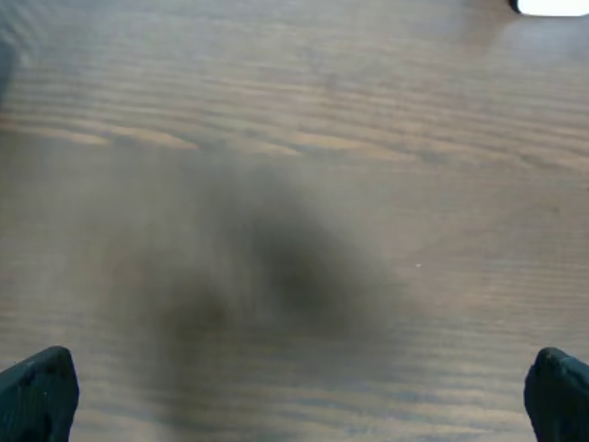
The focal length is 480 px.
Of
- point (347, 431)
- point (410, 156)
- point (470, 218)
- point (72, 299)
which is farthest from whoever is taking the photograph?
point (410, 156)

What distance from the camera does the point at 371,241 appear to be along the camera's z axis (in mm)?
309

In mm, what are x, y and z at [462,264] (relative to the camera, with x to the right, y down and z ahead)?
(109, 28, 306)

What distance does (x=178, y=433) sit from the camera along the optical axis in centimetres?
24.5

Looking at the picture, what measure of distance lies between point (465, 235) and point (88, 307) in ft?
0.789

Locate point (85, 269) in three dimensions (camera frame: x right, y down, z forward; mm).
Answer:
(-125, 29, 286)

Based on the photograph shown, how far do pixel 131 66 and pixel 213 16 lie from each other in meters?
0.088

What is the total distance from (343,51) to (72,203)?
245 millimetres

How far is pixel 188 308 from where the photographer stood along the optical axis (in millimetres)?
278

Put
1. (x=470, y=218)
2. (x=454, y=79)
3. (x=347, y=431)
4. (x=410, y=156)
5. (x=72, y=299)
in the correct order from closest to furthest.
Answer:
(x=347, y=431)
(x=72, y=299)
(x=470, y=218)
(x=410, y=156)
(x=454, y=79)

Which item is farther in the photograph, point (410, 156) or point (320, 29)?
point (320, 29)

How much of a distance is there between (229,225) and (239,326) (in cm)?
6.7

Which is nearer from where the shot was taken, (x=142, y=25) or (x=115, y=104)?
(x=115, y=104)

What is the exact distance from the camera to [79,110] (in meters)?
0.346

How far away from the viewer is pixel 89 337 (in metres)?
0.266

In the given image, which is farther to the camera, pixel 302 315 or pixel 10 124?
pixel 10 124

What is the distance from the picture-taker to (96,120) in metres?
0.342

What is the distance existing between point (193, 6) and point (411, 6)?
0.661 feet

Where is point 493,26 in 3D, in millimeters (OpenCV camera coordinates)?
(185, -180, 431)

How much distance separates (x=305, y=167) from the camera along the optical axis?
0.335m

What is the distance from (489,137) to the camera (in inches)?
14.24

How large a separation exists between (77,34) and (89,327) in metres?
0.251

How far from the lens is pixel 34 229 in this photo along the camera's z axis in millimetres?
296
